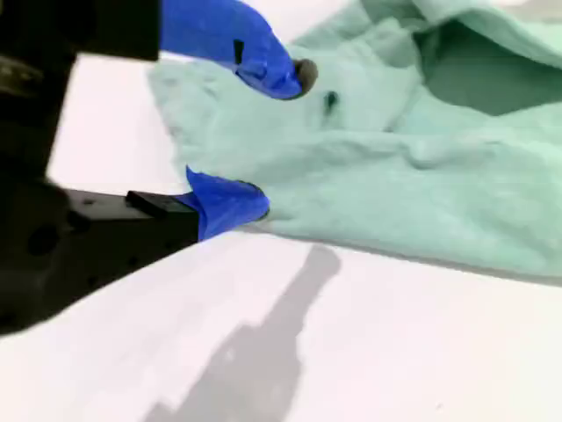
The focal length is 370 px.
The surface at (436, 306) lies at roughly 15.9 cm from the camera.
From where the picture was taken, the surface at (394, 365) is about 14.9 cm away.
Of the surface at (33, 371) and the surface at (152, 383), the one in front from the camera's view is the surface at (152, 383).
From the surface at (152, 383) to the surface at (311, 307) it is 8.4 cm.
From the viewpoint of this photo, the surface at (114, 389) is 18.6 cm away.
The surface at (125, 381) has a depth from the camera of 18.7 cm.
